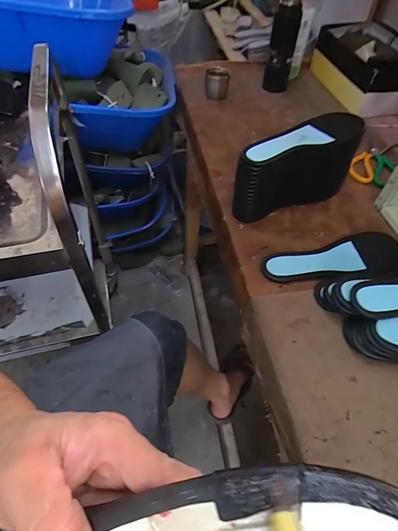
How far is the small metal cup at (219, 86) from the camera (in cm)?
84.2
